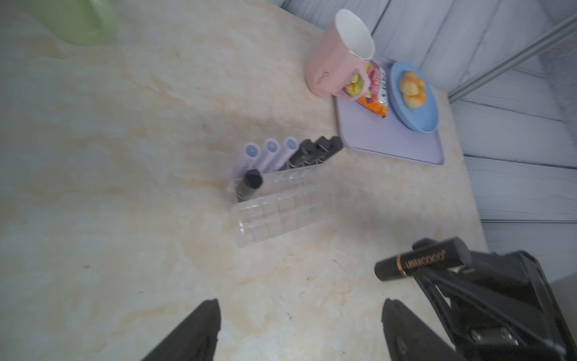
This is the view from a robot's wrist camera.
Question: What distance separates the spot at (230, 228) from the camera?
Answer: 266 millimeters

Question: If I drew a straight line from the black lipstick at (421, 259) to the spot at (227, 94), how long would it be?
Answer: 313 millimeters

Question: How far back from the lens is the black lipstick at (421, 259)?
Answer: 147 millimeters

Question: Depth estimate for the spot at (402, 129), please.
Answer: 514 millimeters

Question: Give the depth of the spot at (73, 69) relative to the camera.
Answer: 225 millimeters

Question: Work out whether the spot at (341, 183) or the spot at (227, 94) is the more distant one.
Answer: the spot at (341, 183)

